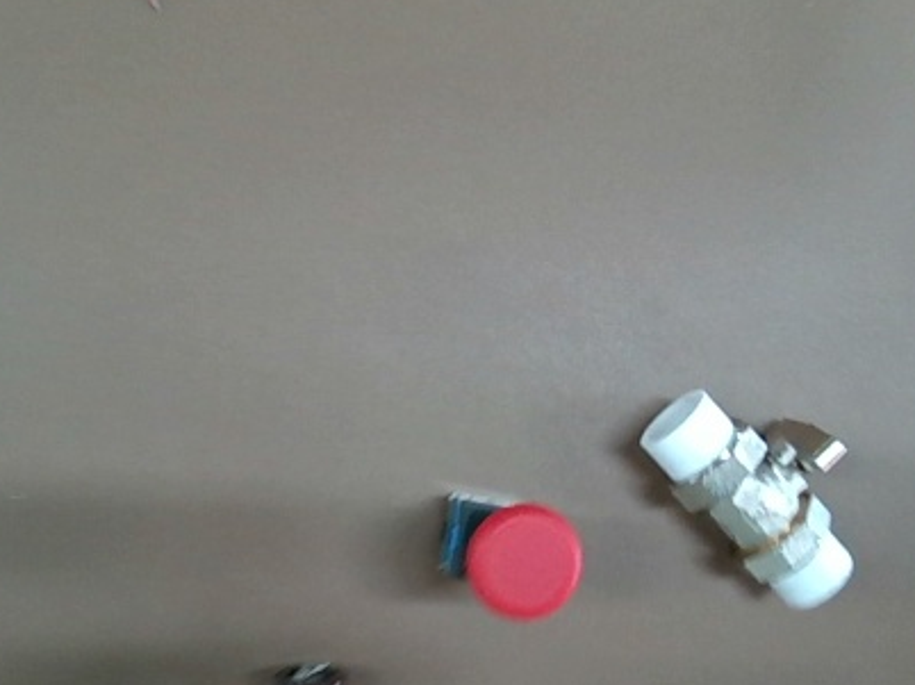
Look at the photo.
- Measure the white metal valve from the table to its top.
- 4 cm.
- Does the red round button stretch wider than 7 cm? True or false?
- False.
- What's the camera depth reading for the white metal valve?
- 34 cm.
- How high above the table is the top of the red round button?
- 8 cm.
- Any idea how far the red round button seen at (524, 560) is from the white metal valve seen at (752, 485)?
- 11 cm.
